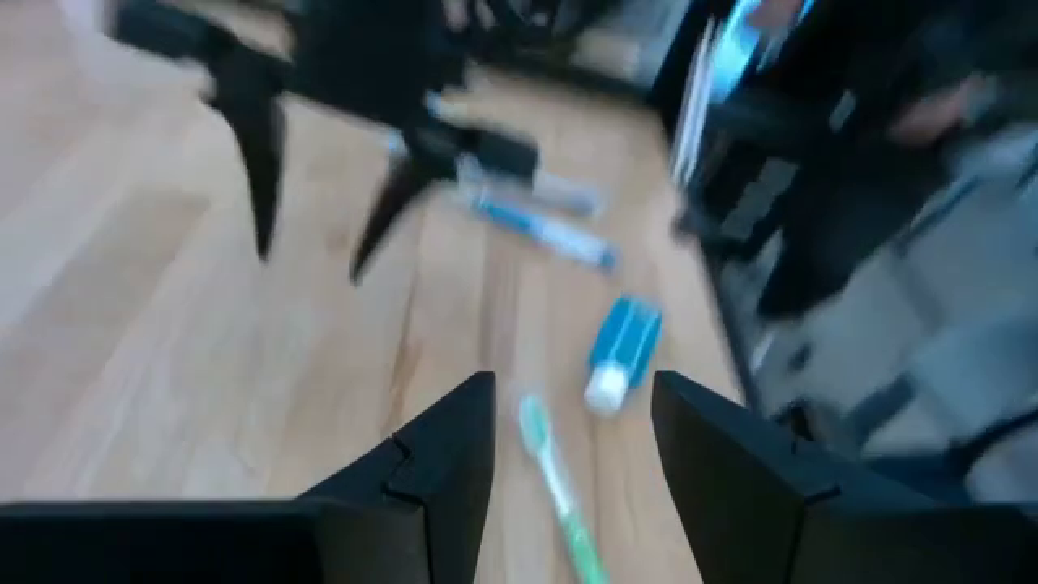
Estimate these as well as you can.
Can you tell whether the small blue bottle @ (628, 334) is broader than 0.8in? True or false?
true
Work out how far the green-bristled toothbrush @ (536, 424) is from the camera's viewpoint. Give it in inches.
11.6
